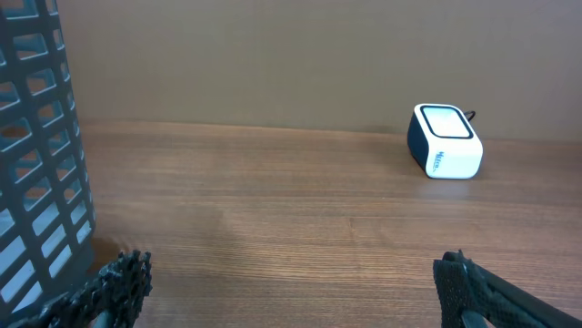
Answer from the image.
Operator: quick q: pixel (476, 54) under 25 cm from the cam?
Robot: No.
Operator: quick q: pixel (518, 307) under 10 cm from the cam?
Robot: Yes.
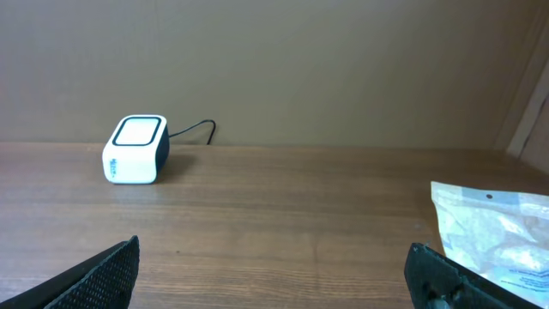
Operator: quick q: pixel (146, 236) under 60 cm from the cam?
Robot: Yes.
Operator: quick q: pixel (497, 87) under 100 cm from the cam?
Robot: Yes.
